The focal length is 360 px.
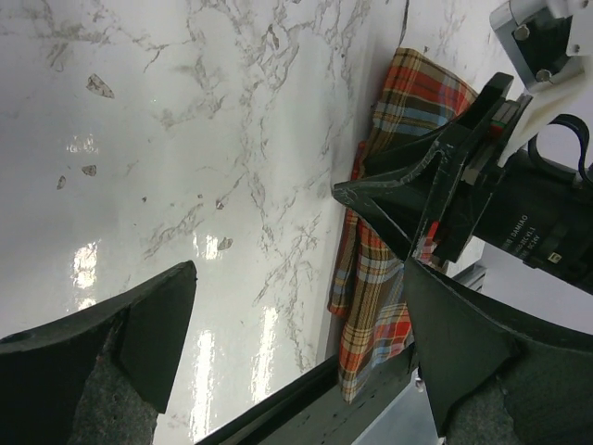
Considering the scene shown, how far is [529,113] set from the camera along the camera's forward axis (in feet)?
0.57

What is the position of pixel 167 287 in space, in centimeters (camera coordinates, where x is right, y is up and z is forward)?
(-4.4, -2.1, 11.8)

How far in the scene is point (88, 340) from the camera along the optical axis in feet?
0.25

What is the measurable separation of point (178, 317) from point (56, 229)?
0.217ft

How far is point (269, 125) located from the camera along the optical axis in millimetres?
219

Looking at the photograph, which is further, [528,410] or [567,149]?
[567,149]

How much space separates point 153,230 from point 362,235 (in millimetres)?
172

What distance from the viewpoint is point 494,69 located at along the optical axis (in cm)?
51.8

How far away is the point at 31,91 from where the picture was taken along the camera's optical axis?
129 millimetres

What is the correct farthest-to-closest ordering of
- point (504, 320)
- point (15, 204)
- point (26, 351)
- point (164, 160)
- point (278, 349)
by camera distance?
point (278, 349) → point (164, 160) → point (15, 204) → point (504, 320) → point (26, 351)

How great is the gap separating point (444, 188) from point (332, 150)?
105 millimetres

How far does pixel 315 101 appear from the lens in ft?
0.80

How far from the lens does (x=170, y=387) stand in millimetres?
121

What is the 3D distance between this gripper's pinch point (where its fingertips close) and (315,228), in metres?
0.13

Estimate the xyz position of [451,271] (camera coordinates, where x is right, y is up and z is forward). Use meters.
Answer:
(0.258, -0.082, 0.623)

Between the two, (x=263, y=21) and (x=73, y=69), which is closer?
(x=73, y=69)

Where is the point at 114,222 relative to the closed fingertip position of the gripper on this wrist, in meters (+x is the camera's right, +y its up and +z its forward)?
(-0.083, 0.019, 0.014)

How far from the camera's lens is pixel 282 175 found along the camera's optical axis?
9.39 inches

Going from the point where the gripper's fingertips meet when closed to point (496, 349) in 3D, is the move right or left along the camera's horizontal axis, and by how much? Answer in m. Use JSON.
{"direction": "right", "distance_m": 0.044}

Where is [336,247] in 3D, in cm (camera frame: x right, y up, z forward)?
(3.0, -2.1, 31.3)

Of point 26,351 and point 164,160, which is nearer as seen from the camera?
point 26,351

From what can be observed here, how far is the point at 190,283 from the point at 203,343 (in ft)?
0.32

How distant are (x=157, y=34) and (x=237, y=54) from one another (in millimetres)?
45

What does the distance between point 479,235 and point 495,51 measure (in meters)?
0.41

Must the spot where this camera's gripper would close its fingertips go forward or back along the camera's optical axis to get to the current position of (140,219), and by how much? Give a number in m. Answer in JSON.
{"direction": "forward", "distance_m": 0.023}

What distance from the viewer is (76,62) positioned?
137mm

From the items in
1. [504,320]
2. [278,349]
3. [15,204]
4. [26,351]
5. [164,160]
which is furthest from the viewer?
[278,349]
